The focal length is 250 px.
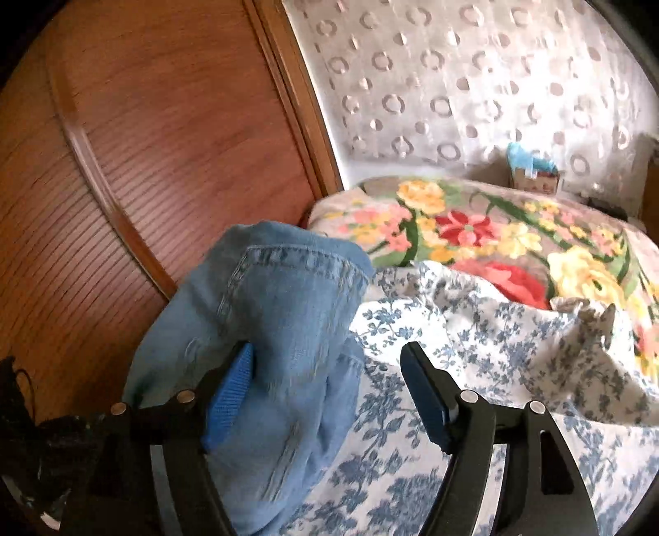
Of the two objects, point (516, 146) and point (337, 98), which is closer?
point (516, 146)

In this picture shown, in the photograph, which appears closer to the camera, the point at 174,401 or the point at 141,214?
the point at 174,401

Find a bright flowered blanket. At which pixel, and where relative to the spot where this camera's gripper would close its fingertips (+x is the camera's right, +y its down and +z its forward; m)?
(494, 234), offset (0.458, -0.182, 0.465)

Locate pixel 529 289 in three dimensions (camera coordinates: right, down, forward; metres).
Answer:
(0.450, 0.003, 0.449)

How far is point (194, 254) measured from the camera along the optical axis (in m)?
0.60

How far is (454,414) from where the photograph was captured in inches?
2.79

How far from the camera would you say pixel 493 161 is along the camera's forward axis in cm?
117.8

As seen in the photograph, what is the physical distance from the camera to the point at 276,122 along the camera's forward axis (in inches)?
27.96

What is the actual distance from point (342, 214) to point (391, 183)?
0.28 m

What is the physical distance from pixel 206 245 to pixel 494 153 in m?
1.56

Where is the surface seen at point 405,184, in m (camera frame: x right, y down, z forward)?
(0.288, -0.380, 0.867)

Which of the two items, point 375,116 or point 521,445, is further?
point 375,116

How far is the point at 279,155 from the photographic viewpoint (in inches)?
29.89

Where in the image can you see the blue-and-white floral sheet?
(473,370)

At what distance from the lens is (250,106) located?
612mm

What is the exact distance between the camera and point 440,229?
661mm

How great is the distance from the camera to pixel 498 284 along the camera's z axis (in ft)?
1.58

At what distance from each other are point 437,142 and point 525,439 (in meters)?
1.67

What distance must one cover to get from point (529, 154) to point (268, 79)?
1386 millimetres
